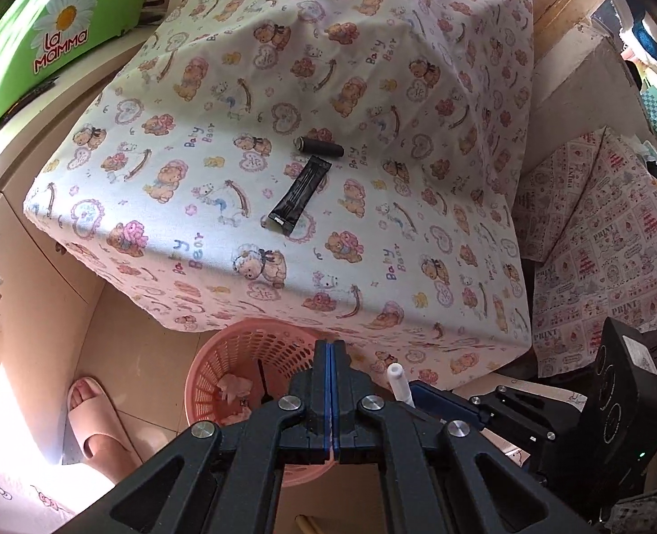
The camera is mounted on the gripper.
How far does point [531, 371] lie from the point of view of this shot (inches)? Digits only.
17.0
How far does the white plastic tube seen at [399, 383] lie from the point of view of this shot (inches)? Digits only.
5.7
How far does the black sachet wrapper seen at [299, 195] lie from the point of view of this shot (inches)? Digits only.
8.8
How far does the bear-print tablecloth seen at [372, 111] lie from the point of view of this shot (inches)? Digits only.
10.5
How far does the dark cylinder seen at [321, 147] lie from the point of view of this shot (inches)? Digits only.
10.3
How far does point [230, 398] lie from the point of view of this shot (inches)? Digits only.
18.8
